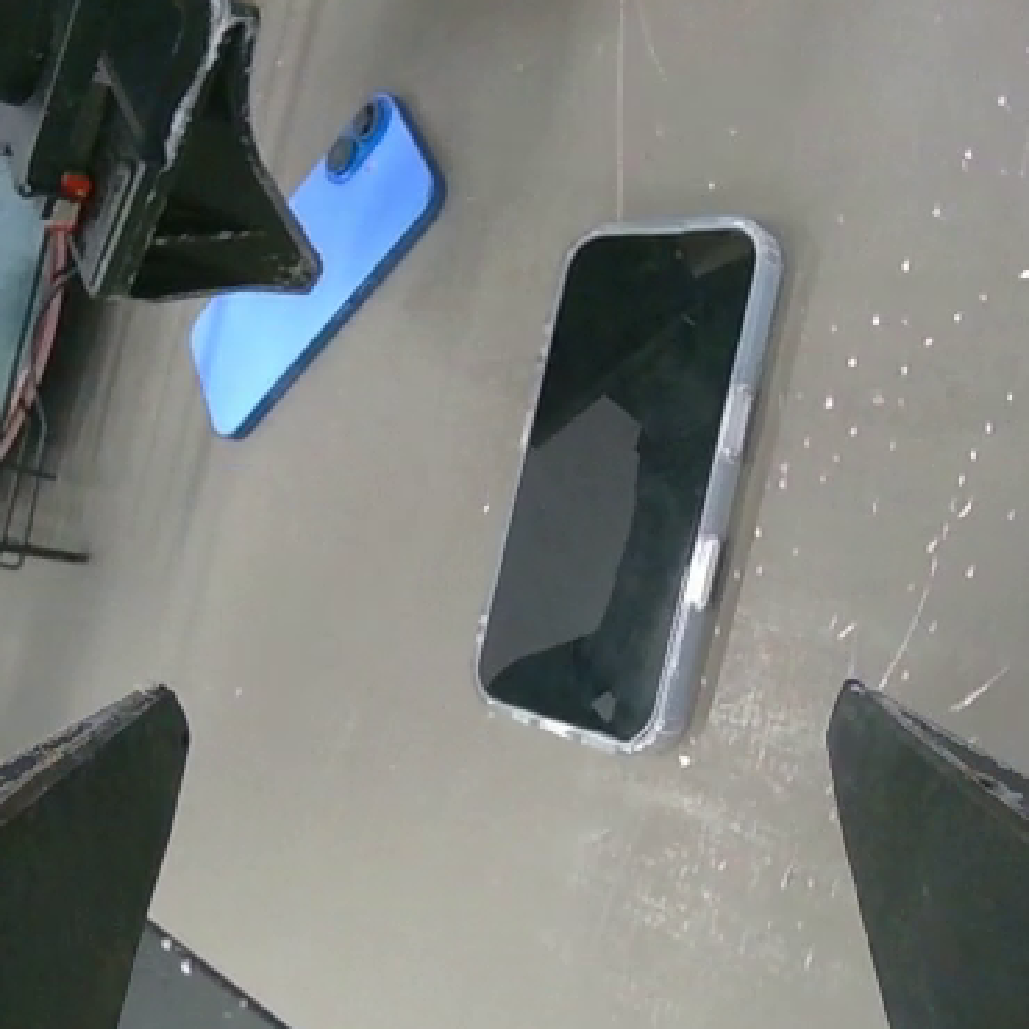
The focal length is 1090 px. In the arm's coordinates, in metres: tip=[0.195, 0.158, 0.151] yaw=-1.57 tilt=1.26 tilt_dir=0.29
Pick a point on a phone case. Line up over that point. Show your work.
Phone case: pixel (691, 629)
Where the gripper would land: (911, 776)
Gap right in the image ≈ -0.053 m
Gap up in the image ≈ 0.040 m
Image right, in the arm's axes = (cos(yaw), sin(yaw)) = (cos(-1.57), sin(-1.57)) = (0.001, -1.000)
Image up, in the arm's axes = (-sin(yaw), cos(yaw)) = (1.000, 0.001)
Move = gap right × image right + gap up × image up = -0.053 × (0.001, -1.000) + 0.040 × (1.000, 0.001) = (0.040, 0.053) m
New position = tip + move = (0.195, 0.158) + (0.040, 0.053) = (0.235, 0.211) m
Length of the move = √(0.040² + 0.053²) = 0.066 m
Lined up before the move (within 0.02 m)? 0.066 ≥ 0.02, so no
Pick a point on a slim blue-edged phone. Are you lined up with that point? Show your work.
Slim blue-edged phone: pixel (371, 198)
Where the gripper would land: (911, 776)
Gap right in the image ≈ -0.187 m
Gap up in the image ≈ 0.227 m
Image right, in the arm's axes = (cos(yaw), sin(yaw)) = (cos(-1.57), sin(-1.57)) = (0.001, -1.000)
Image up, in the arm's axes = (-sin(yaw), cos(yaw)) = (1.000, 0.001)
Move = gap right × image right + gap up × image up = -0.187 × (0.001, -1.000) + 0.227 × (1.000, 0.001) = (0.227, 0.187) m
New position = tip + move = (0.195, 0.158) + (0.227, 0.187) = (0.422, 0.345) m
Length of the move = √(0.227² + 0.187²) = 0.294 m
Lined up (within 0.02 m)? 0.294 ≥ 0.02, so no
